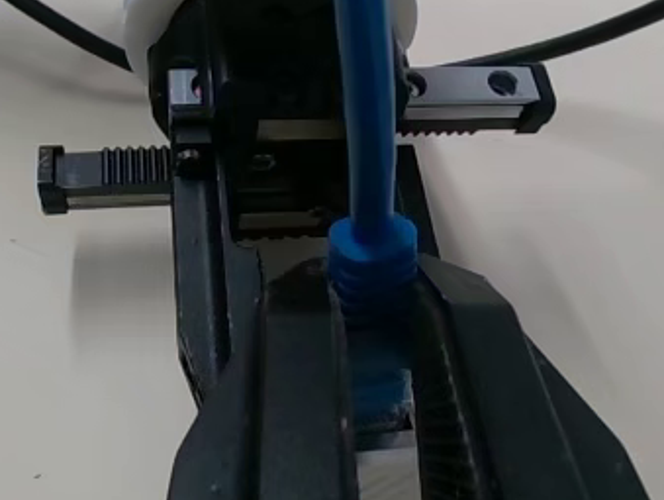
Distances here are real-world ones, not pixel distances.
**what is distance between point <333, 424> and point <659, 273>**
It comes to 14.8 cm.

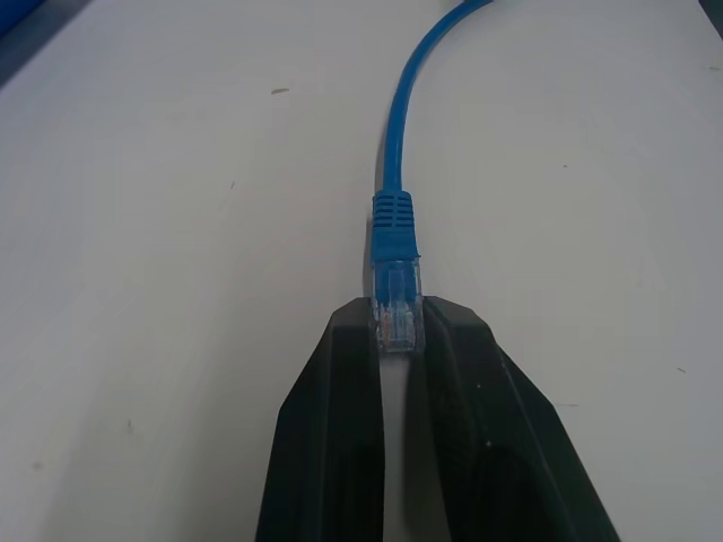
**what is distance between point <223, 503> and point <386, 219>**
It comes to 6.8 cm.

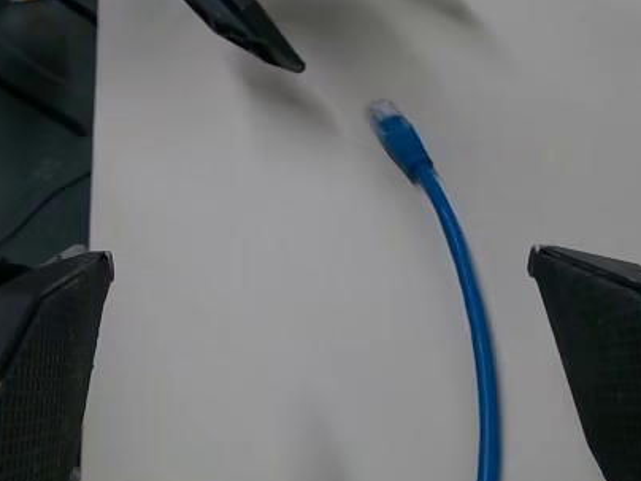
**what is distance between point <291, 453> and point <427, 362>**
It comes to 4.7 cm.

